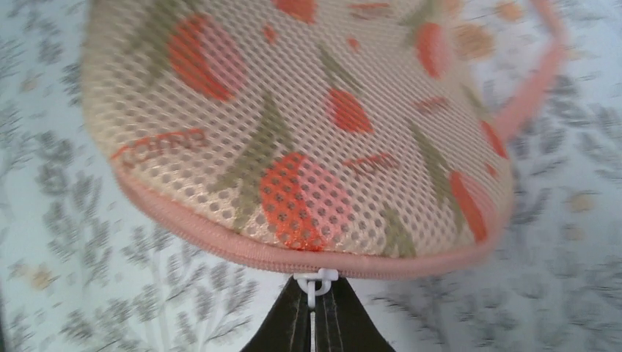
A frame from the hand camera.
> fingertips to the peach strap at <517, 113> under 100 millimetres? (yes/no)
No
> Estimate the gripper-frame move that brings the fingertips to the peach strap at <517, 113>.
122 millimetres to the right; 25 millimetres up; 124 millimetres forward
